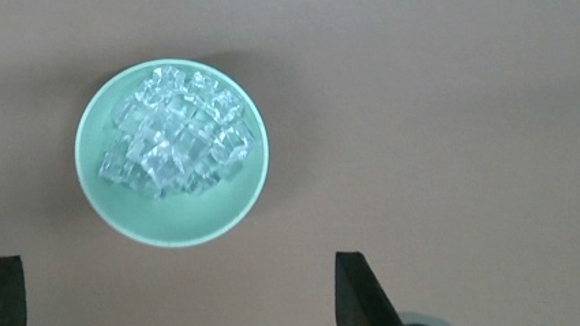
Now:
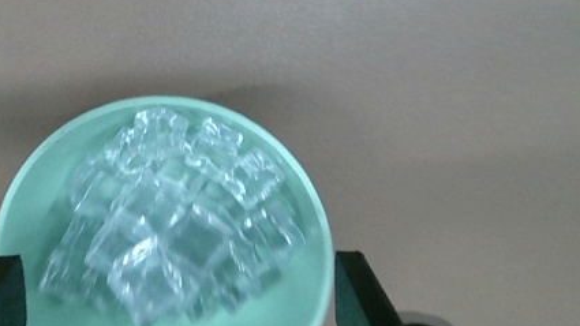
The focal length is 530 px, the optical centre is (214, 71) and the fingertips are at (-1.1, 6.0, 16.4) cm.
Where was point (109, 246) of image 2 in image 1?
[140, 147]
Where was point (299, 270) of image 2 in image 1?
[252, 163]
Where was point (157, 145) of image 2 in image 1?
[167, 88]
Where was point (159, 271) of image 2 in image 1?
[170, 160]
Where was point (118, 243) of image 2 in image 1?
[145, 146]
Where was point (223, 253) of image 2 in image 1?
[207, 151]
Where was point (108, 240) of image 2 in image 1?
[139, 144]
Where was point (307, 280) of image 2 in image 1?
[256, 166]
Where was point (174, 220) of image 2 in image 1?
[177, 132]
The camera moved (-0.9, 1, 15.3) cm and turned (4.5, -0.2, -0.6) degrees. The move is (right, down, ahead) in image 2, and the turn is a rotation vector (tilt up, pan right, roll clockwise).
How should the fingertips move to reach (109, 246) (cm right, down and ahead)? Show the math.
Match in image 1: (140, 147)
Lens distortion: small
With the camera's turn undone = (140, 147) rotated by (-4.5, 0.2, 0.6) degrees = (140, 189)
Parallax in y = 189 - 246 = -57 px
Pixels from centre = 189 - 71 = 118 px
Depth = (focal length × move down - pixels from centre × move ahead) / parallax = (530 × 1 - 118 × 15.3) / (-57) = (530 - 1805.4) / (-57) = -1275.4 / (-57) = 22.4 cm
Right of the camera = (x - centre x) × depth / focal length = (109 - 214) × 22.4 / 530 = -4.4 cm
Down from the camera = (y - centre y) × depth / focal length = (246 - 71) × 22.4 / 530 = 7.4 cm
From the fingertips = (right, down, depth) - fingertips = (-4.4, 7.4, 22.4) - (-1.1, 6.0, 16.4) = (-3.3, 1.4, 6.0) cm
Would closing now pinch that exact spot? no
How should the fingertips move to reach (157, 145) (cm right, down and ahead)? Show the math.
Match in image 1: (167, 88)
Lens distortion: small
With the camera's turn undone = (167, 88) rotated by (-4.5, 0.2, 0.6) degrees = (168, 129)
Parallax in y = 129 - 145 = -16 px
Pixels from centre = 129 - 71 = 58 px
Depth = (focal length × move down - pixels from centre × move ahead) / parallax = (530 × 1 - 58 × 15.3) / (-16) = (530 - 887.4) / (-16) = -357.4 / (-16) = 22.3 cm
Right of the camera = (x - centre x) × depth / focal length = (157 - 214) × 22.3 / 530 = -2.4 cm
Down from the camera = (y - centre y) × depth / focal length = (145 - 71) × 22.3 / 530 = 3.1 cm
From the fingertips = (right, down, depth) - fingertips = (-2.4, 3.1, 22.3) - (-1.1, 6.0, 16.4) = (-1.3, -2.9, 5.9) cm
Would closing now pinch that exact spot? no
